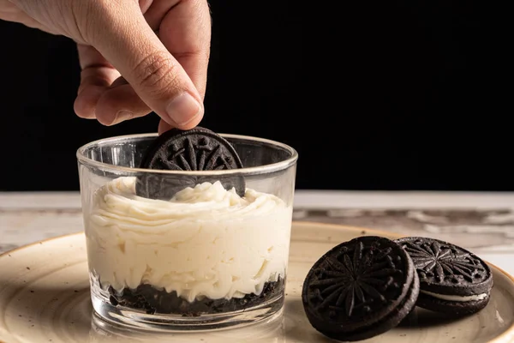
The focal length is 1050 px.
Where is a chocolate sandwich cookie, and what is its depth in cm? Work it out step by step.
Pixel: (188, 159)
Edge pixels: (138, 177), (236, 154)
Span in the image = √((236 − 138)² + (177 − 154)²) = 101 px
Physical span ≈ 4.5 cm
Depth = focal length × physical span / span in the image = 1050 × 4.5 / 101 = 46.8 cm
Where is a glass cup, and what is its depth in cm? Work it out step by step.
Pixel: (187, 235)
Edge pixels: (86, 231), (288, 240)
Span in the image = √((288 − 86)² + (240 − 231)²) = 202 px
Physical span ≈ 8.4 cm
Depth = focal length × physical span / span in the image = 1050 × 8.4 / 202 = 43.7 cm
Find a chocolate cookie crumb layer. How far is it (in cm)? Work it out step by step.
Pixel: (184, 306)
Edge pixels: (110, 303), (282, 292)
Span in the image = √((282 − 110)² + (303 − 292)²) = 172 px
Physical span ≈ 7.1 cm
Depth = focal length × physical span / span in the image = 1050 × 7.1 / 172 = 43.3 cm
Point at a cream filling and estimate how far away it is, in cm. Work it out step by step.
Pixel: (188, 239)
Edge pixels: (86, 236), (289, 244)
Span in the image = √((289 − 86)² + (244 − 236)²) = 203 px
Physical span ≈ 8.3 cm
Depth = focal length × physical span / span in the image = 1050 × 8.3 / 203 = 42.9 cm
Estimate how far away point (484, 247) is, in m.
0.62
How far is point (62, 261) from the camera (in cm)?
51.9
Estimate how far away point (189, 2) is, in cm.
57.0
